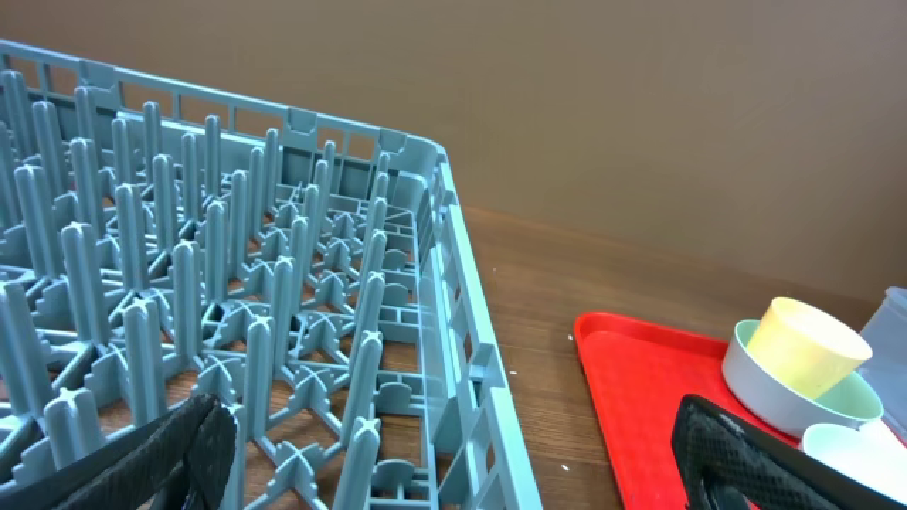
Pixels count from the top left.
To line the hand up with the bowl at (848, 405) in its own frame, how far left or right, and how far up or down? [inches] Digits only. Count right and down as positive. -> (12.9, 8.2)
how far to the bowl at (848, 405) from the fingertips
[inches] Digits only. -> 17.5
